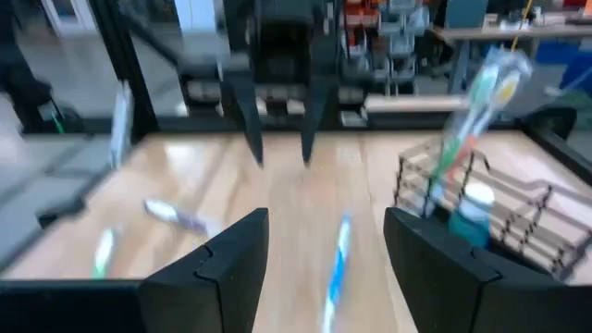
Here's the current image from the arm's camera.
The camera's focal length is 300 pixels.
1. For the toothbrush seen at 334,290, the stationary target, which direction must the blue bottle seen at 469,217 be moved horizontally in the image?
left
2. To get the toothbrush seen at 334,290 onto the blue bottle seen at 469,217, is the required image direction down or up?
up
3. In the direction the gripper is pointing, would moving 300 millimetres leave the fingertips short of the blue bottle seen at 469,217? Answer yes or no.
no
